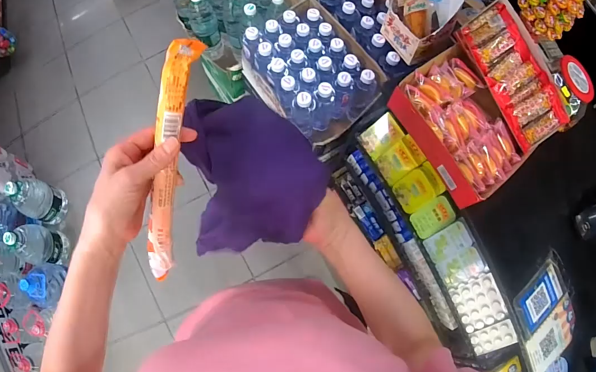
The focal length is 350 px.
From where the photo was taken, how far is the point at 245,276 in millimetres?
1284

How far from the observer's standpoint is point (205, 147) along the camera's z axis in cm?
35.8

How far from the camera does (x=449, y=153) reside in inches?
20.97

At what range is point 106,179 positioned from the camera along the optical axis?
26.1cm

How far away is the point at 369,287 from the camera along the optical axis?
38.4 cm

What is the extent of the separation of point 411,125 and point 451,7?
366 mm

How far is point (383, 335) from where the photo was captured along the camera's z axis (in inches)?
15.22

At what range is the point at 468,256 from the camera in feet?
2.04

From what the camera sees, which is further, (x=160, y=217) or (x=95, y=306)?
(x=160, y=217)

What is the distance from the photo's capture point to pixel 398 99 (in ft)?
1.83

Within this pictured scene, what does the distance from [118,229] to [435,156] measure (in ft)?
1.65

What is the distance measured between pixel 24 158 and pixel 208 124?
1.55 m

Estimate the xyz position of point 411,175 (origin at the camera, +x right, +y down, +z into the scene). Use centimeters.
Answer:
(22.9, -1.9, 66.6)

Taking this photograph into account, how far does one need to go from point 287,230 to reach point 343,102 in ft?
1.70

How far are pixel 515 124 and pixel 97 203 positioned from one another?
2.201 feet

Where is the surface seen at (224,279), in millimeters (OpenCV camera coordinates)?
(-278, 363, 1279)

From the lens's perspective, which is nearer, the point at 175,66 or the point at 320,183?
the point at 175,66

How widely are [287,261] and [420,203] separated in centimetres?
78.8

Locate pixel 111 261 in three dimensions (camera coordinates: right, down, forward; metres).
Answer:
(-0.169, 0.072, 0.277)

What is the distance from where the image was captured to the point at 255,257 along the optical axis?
1.32 meters
